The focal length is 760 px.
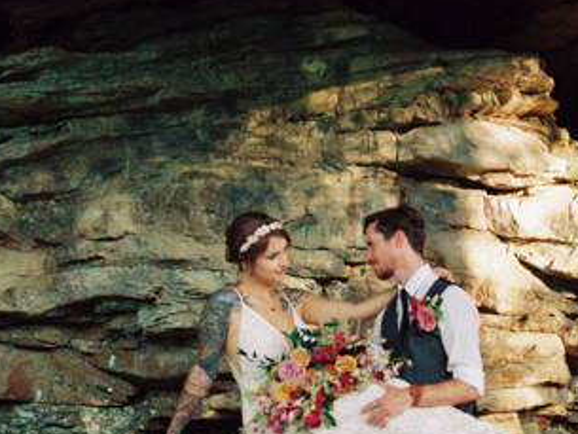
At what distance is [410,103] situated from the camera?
6939 millimetres

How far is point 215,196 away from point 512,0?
3.65m

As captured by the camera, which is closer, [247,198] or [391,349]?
[391,349]

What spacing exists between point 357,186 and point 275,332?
7.74 feet

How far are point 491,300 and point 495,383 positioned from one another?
717 millimetres

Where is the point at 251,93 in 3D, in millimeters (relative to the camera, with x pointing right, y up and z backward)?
(-351, 1177, -7343)

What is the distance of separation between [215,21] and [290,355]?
176 inches

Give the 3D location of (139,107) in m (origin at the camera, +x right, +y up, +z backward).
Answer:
(-1.41, 1.04, -7.35)

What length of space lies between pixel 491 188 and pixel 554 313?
1280 mm

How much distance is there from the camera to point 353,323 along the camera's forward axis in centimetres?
503

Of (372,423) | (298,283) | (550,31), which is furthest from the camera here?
(550,31)

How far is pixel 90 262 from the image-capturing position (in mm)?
6821

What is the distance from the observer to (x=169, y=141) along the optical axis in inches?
286

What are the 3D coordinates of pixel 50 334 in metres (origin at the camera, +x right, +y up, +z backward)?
(-2.13, -1.06, -6.97)

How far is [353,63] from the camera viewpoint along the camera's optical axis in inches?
289

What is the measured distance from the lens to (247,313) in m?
4.84

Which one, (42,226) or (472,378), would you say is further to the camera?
(42,226)

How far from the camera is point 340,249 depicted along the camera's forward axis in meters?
6.63

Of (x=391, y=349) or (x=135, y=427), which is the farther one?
(x=135, y=427)

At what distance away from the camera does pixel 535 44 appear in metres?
8.36

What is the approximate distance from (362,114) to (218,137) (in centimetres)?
136

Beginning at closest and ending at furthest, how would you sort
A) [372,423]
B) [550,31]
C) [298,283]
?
[372,423], [298,283], [550,31]

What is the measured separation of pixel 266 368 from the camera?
180 inches
